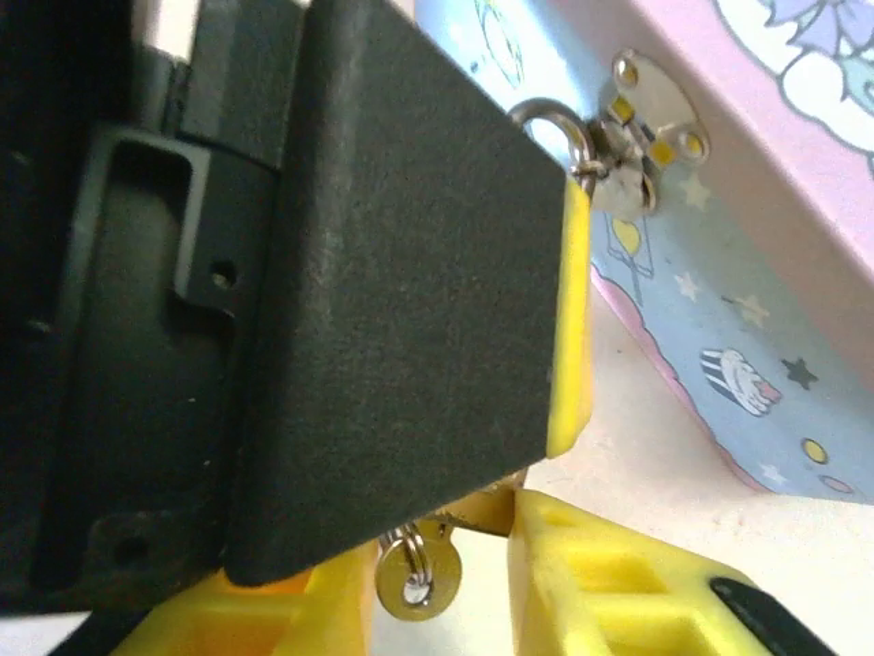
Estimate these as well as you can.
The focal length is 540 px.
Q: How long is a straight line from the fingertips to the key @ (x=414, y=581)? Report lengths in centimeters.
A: 1.3 cm
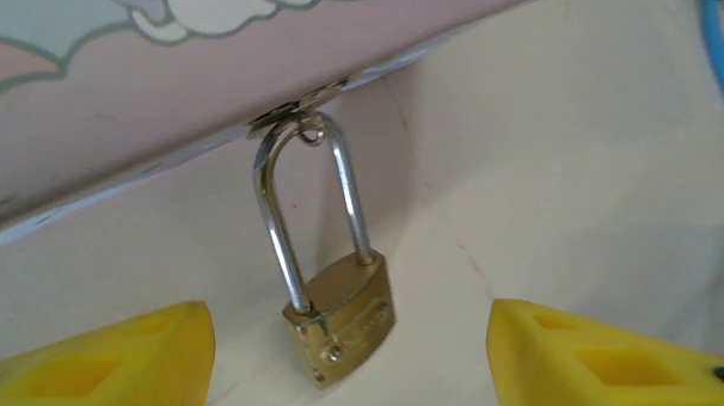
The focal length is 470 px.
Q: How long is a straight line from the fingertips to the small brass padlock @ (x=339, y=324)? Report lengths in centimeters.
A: 2.4 cm
